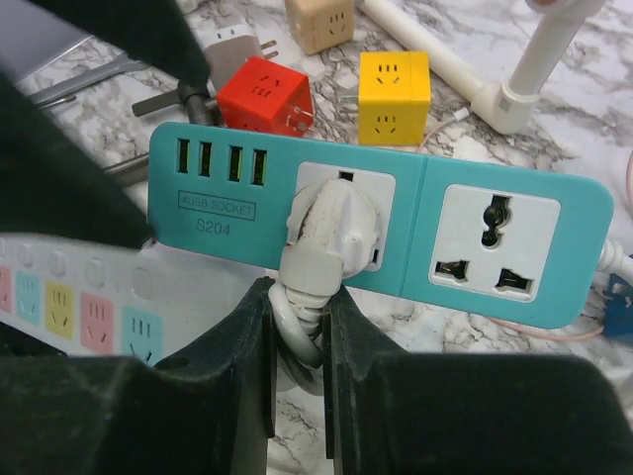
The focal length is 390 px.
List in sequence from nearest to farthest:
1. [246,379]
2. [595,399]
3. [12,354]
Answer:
[595,399] < [246,379] < [12,354]

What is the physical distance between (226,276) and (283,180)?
0.227 feet

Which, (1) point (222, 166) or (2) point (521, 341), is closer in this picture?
(1) point (222, 166)

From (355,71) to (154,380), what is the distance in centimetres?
41.9

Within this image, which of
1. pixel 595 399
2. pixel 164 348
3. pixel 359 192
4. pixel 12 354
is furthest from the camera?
pixel 12 354

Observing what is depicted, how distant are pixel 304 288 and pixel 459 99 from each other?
1.116 feet

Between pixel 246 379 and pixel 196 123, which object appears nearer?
pixel 246 379

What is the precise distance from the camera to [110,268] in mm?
210

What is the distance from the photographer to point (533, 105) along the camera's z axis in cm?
31.7

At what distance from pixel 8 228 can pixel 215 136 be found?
68 millimetres

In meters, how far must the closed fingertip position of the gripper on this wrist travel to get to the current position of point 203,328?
0.067

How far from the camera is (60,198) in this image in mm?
95

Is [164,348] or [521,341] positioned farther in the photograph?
[521,341]

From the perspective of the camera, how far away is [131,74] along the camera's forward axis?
17.18 inches

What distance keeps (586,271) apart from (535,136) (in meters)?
0.287

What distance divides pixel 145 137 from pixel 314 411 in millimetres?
310

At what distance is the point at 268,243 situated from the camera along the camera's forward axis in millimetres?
141

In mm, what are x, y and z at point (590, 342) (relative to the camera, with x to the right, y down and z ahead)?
(196, 75, 277)

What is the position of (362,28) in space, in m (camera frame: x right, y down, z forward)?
(0.049, -0.239, 0.436)

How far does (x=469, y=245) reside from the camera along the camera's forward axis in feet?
0.404

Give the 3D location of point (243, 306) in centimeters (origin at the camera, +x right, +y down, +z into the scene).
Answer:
(-2.2, 2.0, 11.4)

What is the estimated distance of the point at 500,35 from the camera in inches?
16.32

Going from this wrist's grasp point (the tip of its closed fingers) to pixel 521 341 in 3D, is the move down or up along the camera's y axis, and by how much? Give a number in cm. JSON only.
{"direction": "down", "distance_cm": 5.5}

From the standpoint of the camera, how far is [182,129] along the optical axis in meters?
0.143

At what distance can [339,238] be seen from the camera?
11.5 cm

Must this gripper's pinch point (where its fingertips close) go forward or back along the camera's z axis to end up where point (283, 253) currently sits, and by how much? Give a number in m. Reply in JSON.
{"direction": "back", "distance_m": 0.033}

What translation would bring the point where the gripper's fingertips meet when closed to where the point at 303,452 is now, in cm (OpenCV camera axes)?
(-0.5, 12.6, 11.4)
